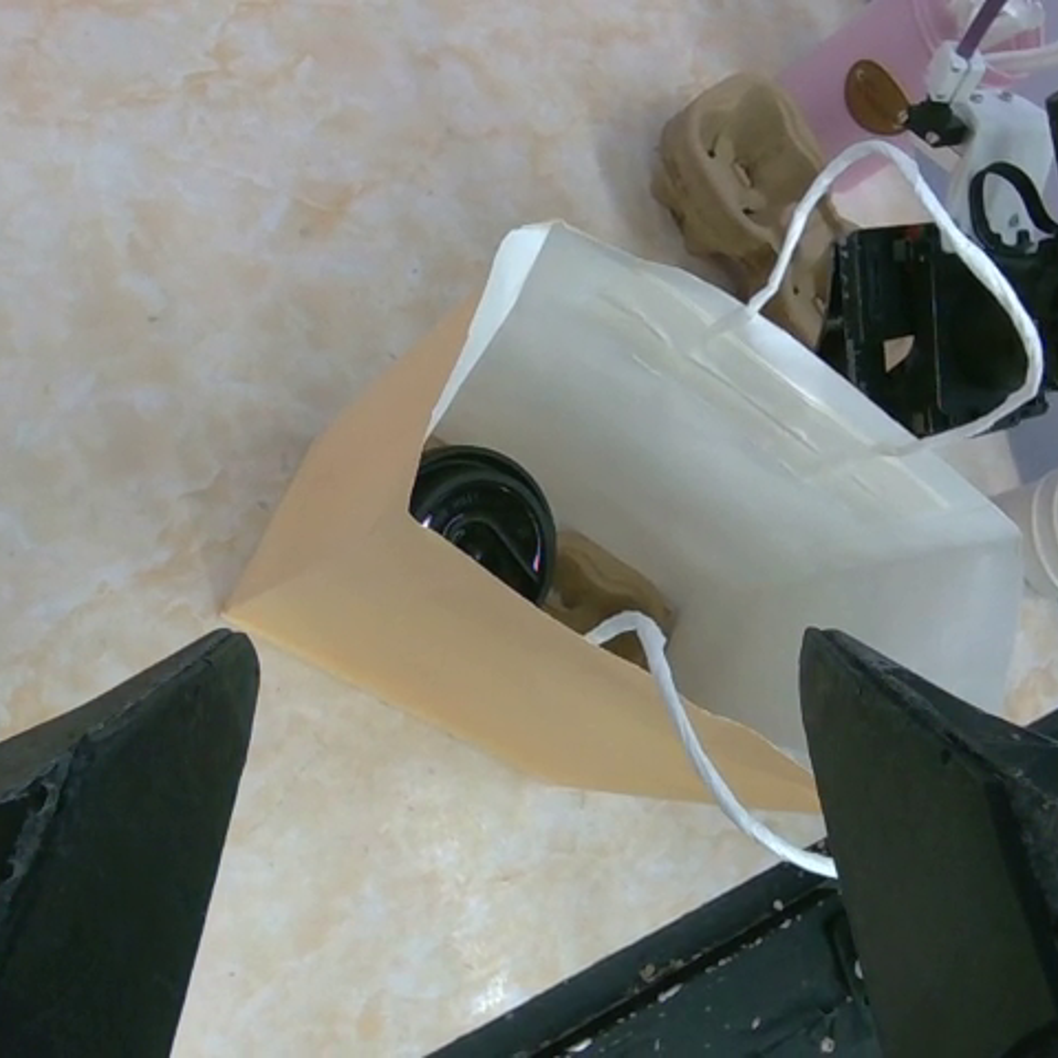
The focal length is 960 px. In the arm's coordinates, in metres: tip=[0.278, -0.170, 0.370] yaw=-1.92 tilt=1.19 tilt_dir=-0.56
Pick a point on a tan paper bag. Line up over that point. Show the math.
Tan paper bag: at (693, 452)
Where the gripper would land: (183, 742)
Offset right in the image ≈ 0.161 m
Offset up in the image ≈ 0.113 m
Image right, in the arm's axes = (cos(yaw), sin(yaw)) = (cos(-1.92), sin(-1.92)) = (-0.342, -0.940)
Image up, in the arm's axes = (-sin(yaw), cos(yaw)) = (0.940, -0.342)
Move = offset right × image right + offset up × image up = 0.161 × (-0.342, -0.940) + 0.113 × (0.940, -0.342) = (0.051, -0.190) m
New position = tip + move = (0.278, -0.170) + (0.051, -0.190) = (0.329, -0.360) m
Distance to move = √(0.051² + (-0.190)²) = 0.197 m
Already lined up (within 0.02 m)? 0.197 ≥ 0.02, so no
